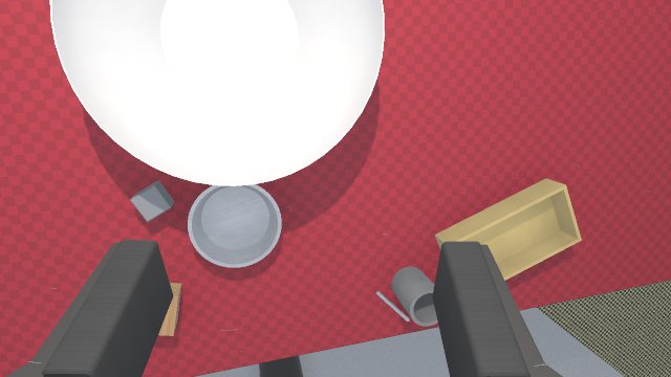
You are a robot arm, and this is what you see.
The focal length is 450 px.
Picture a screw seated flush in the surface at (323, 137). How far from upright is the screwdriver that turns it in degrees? 62
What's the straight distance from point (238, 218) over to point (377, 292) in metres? 0.172
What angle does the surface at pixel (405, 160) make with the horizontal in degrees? 0
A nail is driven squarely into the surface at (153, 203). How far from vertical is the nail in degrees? 0
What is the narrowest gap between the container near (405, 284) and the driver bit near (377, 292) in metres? 0.009
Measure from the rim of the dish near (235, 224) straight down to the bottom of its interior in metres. 0.020
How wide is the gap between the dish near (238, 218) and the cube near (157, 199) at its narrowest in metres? 0.016
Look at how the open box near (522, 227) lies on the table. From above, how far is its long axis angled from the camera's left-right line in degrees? 24
